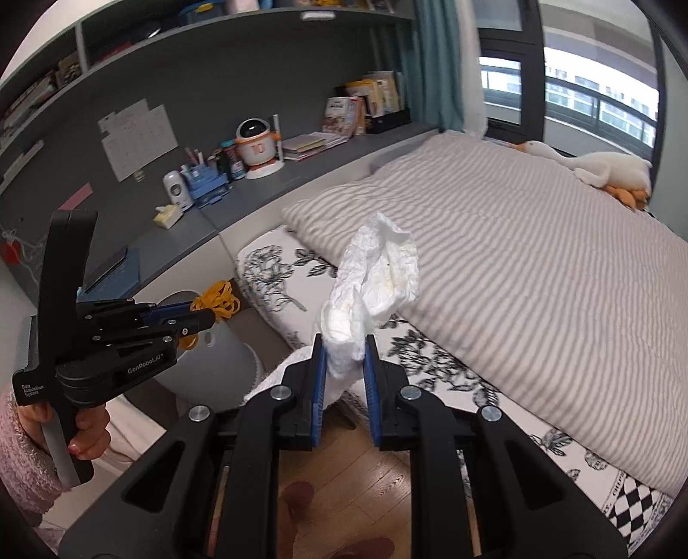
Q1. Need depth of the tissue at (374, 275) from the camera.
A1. about 15.9 centimeters

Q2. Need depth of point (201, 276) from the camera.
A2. about 79.1 centimeters

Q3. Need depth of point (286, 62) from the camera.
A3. about 93.6 centimeters

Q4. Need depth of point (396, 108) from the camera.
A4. about 120.6 centimeters

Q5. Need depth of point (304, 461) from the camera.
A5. about 87.2 centimeters

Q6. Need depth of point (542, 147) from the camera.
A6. about 90.2 centimeters

